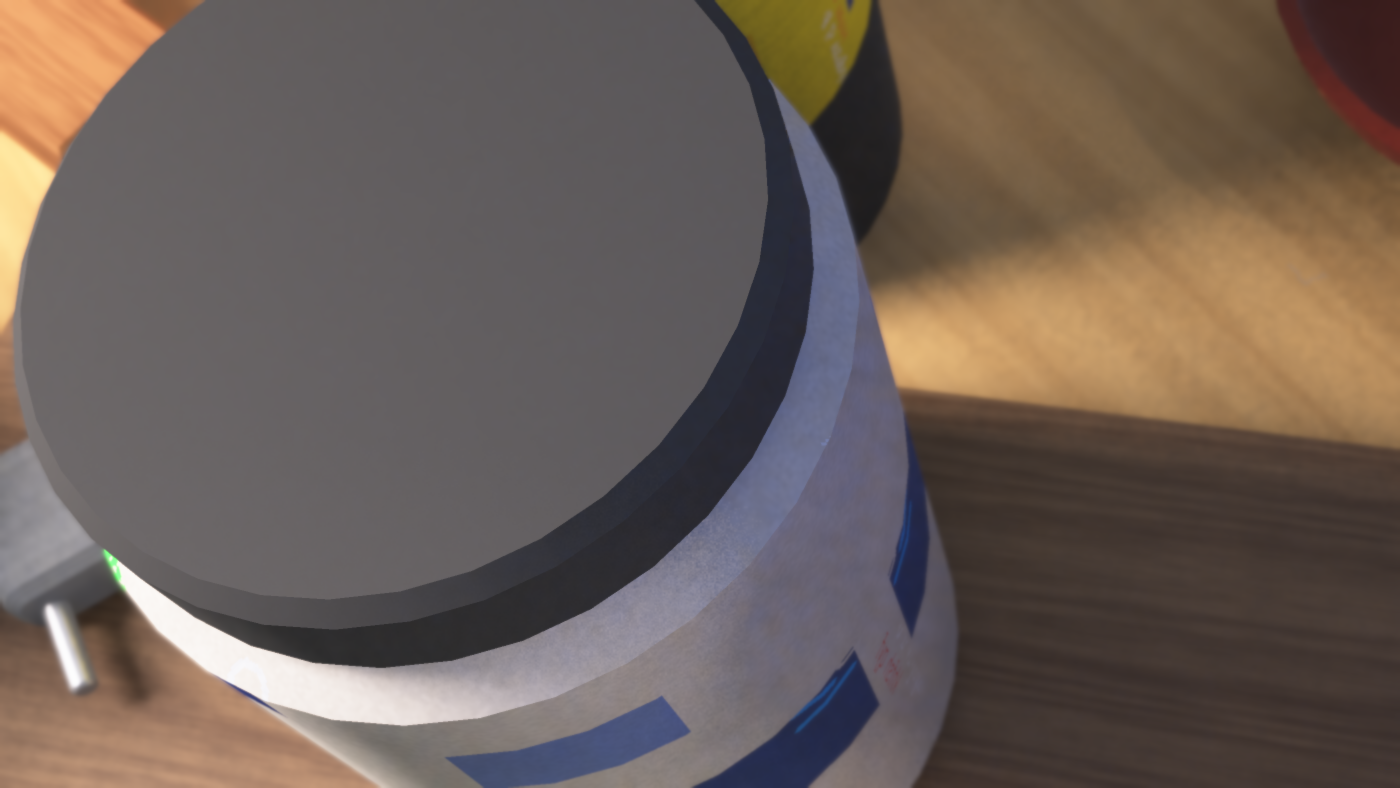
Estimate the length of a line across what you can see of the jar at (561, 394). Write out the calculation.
Actual span ≈ 9.0 cm
Edges: (18, 394), (898, 394)
Span in pixels = 898 - 18 = 880 px
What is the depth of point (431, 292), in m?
0.17
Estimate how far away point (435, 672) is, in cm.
17.3
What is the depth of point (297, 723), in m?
0.19
